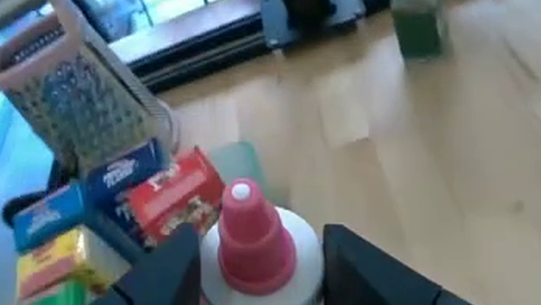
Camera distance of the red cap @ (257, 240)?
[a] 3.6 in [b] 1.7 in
a
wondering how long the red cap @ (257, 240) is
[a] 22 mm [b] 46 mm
a
